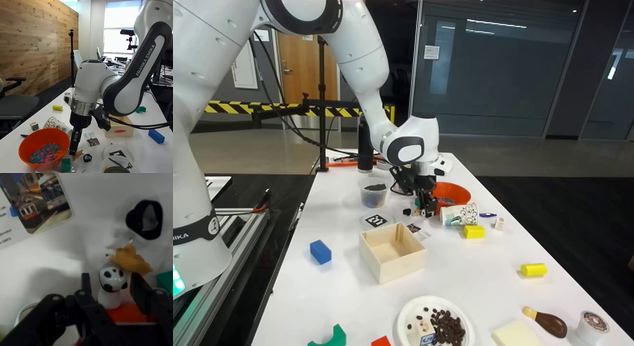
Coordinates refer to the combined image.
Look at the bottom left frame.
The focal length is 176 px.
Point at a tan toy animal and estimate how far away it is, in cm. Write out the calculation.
Location: (131, 260)
Edge pixels: (118, 248), (139, 273)
Apparent span = √((139 - 118)² + (273 - 248)²) = 33 px
Actual span ≈ 3.1 cm
Distance = focal length × actual span / apparent span = 176 × 3.1 / 33 = 16.5 cm
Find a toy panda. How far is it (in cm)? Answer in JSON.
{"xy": [112, 280], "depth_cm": 15.8}
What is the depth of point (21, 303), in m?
0.192
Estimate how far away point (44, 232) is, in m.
0.152
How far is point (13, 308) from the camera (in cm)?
19.5
